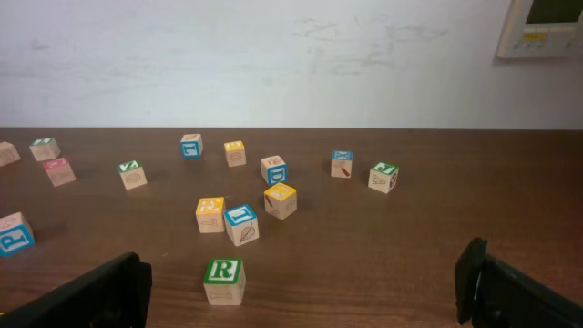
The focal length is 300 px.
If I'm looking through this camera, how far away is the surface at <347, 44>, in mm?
Around 544 mm.
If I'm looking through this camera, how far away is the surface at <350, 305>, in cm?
I'd estimate 26.7 cm.
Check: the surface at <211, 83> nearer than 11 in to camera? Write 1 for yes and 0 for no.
0
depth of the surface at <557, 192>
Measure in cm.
The camera is 40.8 cm from the surface at <557, 192>.
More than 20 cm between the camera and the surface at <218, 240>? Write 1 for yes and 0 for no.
1
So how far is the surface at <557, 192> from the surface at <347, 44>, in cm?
approx 39.7 cm
